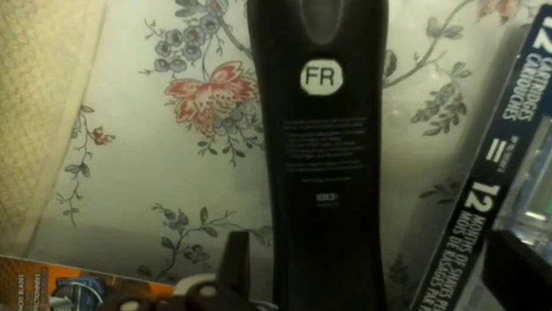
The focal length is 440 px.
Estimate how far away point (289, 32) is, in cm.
14.9
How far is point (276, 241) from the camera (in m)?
0.183
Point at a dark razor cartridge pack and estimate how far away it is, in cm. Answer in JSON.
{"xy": [470, 212], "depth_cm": 16.9}
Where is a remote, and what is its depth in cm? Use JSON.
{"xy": [323, 152], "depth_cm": 16.2}
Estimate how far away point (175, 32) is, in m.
0.182
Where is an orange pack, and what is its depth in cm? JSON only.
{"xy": [45, 296], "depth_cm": 18.8}
